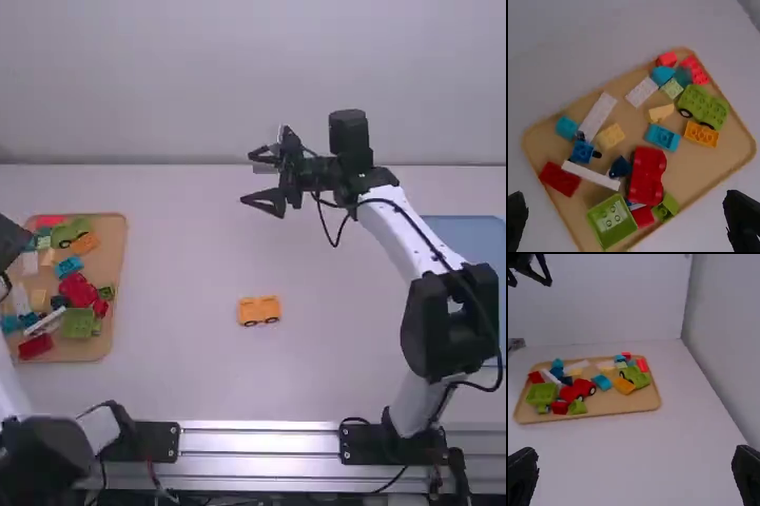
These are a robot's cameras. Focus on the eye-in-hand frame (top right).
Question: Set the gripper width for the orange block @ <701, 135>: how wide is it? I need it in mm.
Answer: 35mm.

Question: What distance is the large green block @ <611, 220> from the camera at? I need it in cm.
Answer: 33.6cm.

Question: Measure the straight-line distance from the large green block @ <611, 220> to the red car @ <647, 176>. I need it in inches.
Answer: 3.7in.

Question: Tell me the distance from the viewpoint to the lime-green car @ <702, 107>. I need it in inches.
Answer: 15.2in.

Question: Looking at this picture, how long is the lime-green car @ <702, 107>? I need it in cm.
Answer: 9.8cm.

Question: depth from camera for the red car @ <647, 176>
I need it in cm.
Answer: 34.8cm.

